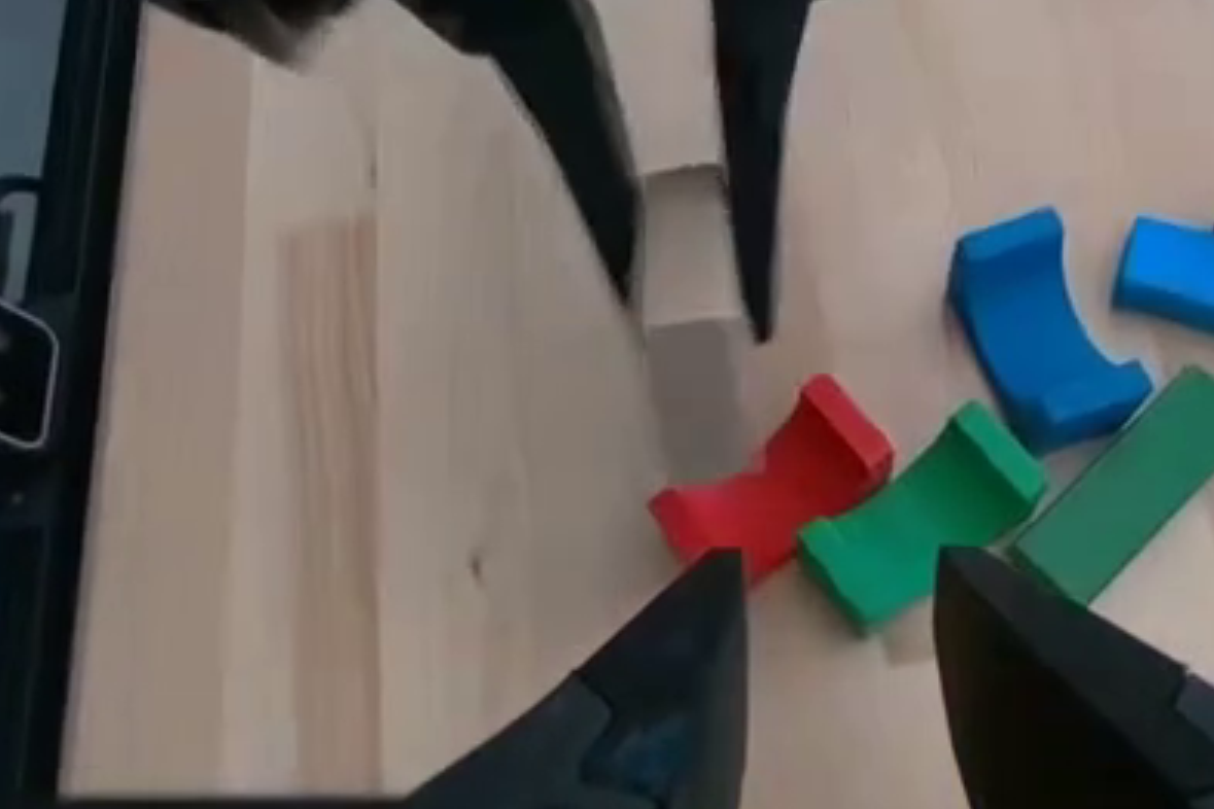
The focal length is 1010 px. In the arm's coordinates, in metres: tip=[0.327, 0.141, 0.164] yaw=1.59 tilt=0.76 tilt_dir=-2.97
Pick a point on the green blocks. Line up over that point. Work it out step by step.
Green blocks: pixel (968, 492)
Where the gripper would land: (866, 743)
Offset right in the picture ≈ 0.030 m
Offset up in the picture ≈ 0.062 m
Picture right, in the arm's axes = (cos(yaw), sin(yaw)) = (cos(1.59), sin(1.59)) = (-0.019, 1.000)
Picture up, in the arm's axes = (-sin(yaw), cos(yaw)) = (-1.000, -0.019)
Move = offset right × picture right + offset up × picture up = 0.030 × (-0.019, 1.000) + 0.062 × (-1.000, -0.019) = (-0.063, 0.029) m
Goal = tip + move = (0.327, 0.141) + (-0.063, 0.029) = (0.264, 0.170) m
Distance to move = √((-0.063)² + 0.029²) = 0.069 m
Lined up before the move (within 0.02 m)? 0.069 ≥ 0.02, so no
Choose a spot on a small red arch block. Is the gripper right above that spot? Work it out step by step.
Small red arch block: pixel (773, 477)
Where the gripper would land: (866, 743)
Offset right in the picture ≈ -0.022 m
Offset up in the picture ≈ 0.070 m
Picture right, in the arm's axes = (cos(yaw), sin(yaw)) = (cos(1.59), sin(1.59)) = (-0.019, 1.000)
Picture up, in the arm's axes = (-sin(yaw), cos(yaw)) = (-1.000, -0.019)
Move = offset right × picture right + offset up × picture up = -0.022 × (-0.019, 1.000) + 0.070 × (-1.000, -0.019) = (-0.070, -0.023) m
Goal = tip + move = (0.327, 0.141) + (-0.070, -0.023) = (0.257, 0.118) m
Distance to move = √((-0.070)² + (-0.023)²) = 0.074 m
Lined up (within 0.02 m)? 0.074 ≥ 0.02, so no
